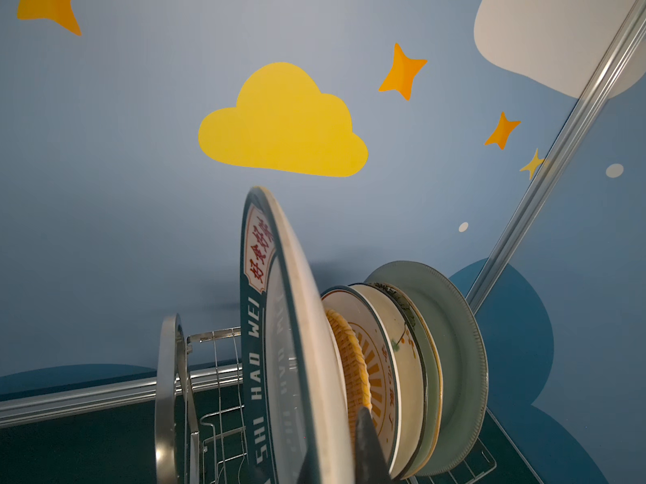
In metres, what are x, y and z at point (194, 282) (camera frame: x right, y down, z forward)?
(-0.218, 0.068, 0.475)

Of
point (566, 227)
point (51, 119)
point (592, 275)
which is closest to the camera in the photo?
point (51, 119)

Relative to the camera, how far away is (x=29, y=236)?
36.3cm

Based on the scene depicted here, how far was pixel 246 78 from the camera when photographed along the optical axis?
34.7 cm

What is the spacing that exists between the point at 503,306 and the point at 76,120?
0.880 m

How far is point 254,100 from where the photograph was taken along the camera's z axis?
0.361 m

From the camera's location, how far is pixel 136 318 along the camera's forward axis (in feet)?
1.560

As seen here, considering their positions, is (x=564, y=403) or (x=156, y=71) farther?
(x=564, y=403)

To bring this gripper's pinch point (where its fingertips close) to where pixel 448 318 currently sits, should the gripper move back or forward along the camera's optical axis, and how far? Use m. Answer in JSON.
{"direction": "forward", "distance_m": 0.169}

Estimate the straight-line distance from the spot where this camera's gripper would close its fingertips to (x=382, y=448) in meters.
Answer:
0.170

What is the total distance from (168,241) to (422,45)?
450mm

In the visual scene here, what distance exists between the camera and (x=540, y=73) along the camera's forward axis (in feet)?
1.557

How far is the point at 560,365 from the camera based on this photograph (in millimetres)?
560

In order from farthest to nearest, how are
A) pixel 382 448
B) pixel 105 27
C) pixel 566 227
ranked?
pixel 566 227, pixel 105 27, pixel 382 448

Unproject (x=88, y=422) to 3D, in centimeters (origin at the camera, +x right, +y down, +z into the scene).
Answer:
(-45.0, 32.4, 52.1)

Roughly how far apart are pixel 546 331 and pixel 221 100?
77.4 cm

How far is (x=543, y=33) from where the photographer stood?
44.0 cm

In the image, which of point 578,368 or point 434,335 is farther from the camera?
point 578,368

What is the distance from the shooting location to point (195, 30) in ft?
1.026

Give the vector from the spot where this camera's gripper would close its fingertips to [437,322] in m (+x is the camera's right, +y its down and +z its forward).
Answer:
(0.112, 0.018, 0.174)

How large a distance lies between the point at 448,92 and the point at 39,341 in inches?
28.95

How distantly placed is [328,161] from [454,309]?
280mm

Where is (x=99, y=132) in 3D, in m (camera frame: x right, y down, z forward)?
(-0.249, -0.113, 0.332)

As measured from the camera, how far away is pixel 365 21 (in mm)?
356

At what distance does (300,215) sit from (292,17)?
0.781 feet

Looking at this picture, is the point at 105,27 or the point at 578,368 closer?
the point at 105,27

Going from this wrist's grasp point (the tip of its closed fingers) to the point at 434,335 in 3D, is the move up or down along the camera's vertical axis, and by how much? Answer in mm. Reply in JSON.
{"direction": "down", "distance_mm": 29}
